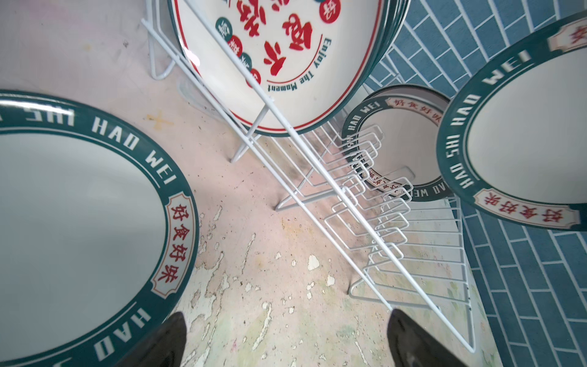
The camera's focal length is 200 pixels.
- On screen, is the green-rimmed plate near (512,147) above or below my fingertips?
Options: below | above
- above
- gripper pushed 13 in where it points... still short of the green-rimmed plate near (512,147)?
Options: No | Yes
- No
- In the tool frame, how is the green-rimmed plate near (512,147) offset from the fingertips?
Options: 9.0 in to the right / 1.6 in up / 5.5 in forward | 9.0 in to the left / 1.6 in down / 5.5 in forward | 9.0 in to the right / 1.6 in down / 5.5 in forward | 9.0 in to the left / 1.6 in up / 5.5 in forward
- 9.0 in to the right / 1.6 in up / 5.5 in forward
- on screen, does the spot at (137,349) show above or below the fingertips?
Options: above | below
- below
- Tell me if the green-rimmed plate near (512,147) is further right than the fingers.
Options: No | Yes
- Yes
